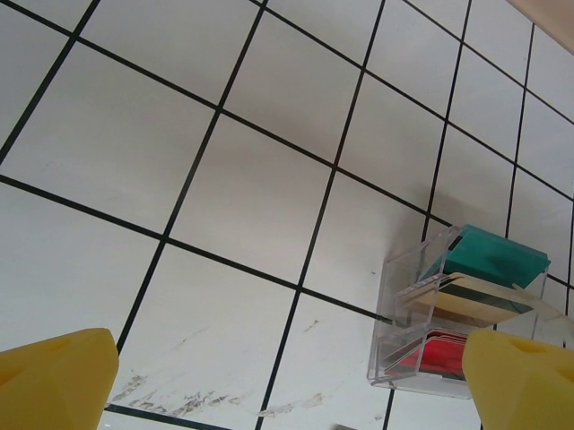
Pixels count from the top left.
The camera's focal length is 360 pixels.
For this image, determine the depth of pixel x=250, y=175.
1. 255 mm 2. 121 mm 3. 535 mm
1
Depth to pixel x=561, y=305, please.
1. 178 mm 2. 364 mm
2
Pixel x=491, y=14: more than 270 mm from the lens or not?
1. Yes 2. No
1
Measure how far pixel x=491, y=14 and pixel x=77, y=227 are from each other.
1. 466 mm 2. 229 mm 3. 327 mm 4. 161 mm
1
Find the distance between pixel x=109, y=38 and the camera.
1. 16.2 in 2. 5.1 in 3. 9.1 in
3
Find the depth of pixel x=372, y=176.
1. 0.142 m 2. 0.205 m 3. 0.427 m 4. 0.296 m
4
